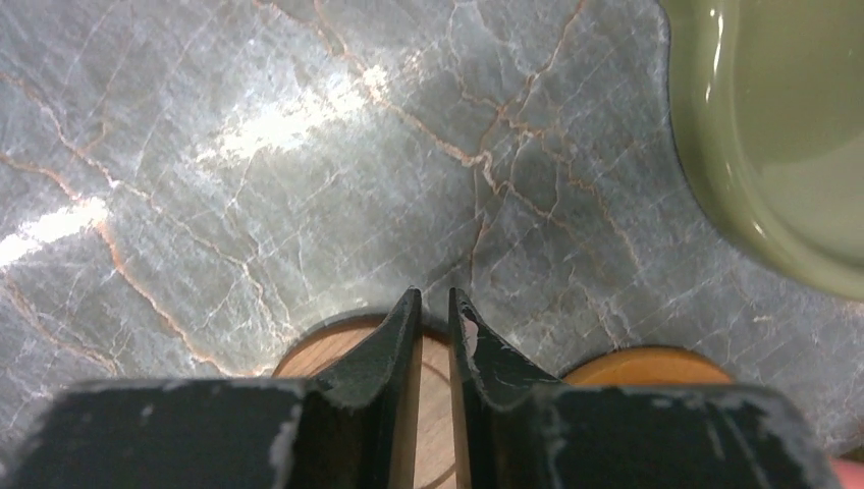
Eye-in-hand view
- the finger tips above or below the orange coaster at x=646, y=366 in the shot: above
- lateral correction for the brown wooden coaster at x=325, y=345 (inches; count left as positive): 1.5
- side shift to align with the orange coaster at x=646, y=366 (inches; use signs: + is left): -3.1
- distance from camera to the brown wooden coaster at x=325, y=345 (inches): 6.2
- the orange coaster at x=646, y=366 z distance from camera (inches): 6.3
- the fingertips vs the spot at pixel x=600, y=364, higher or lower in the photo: higher
